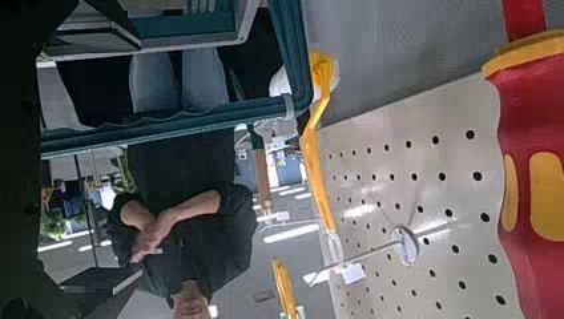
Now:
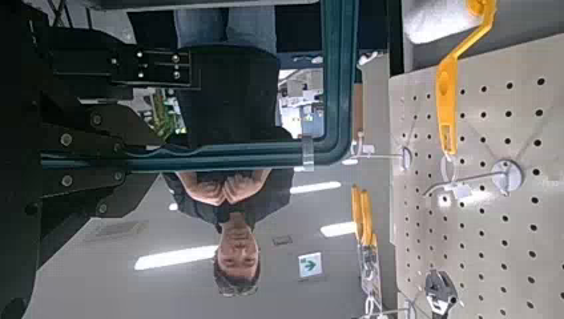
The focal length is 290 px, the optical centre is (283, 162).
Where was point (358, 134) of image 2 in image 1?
[266, 204]
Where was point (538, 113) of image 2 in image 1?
[413, 177]
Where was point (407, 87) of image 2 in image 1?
hidden
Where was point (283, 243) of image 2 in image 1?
[264, 301]
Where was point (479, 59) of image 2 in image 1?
[359, 119]
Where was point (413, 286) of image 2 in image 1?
out of view
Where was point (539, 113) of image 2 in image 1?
[414, 177]
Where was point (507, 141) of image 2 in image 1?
[397, 206]
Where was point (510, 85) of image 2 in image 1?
[388, 147]
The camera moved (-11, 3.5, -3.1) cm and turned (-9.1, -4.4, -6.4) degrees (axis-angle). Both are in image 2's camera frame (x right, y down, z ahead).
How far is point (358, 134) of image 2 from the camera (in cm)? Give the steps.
Match in image 1: (266, 204)
Lens distortion: small
With the camera's turn undone = (266, 204) rotated by (9.1, 4.4, 6.4) degrees = (286, 157)
Shift in x = 286 - 358 = -72 px
Pixels from centre = 286 - 283 = 3 px
Depth = (focal length × move right - pixels from centre × move ahead) / shift = (290 × (-11) - 3 × (-3.1)) / (-72) = (-3190 - (-9.3)) / (-72) = -3180.7 / (-72) = 44.2 cm
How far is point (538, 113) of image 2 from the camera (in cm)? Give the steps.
Match in image 1: (413, 177)
Lens distortion: small
With the camera's turn undone = (413, 177) rotated by (9.1, 4.4, 6.4) degrees = (441, 147)
Shift in x = 441 - 538 = -97 px
Pixels from centre = 441 - 283 = 158 px
Depth = (focal length × move right - pixels from centre × move ahead) / shift = (290 × (-11) - 158 × (-3.1)) / (-97) = (-3190 - (-489.8)) / (-97) = -2700.2 / (-97) = 27.8 cm
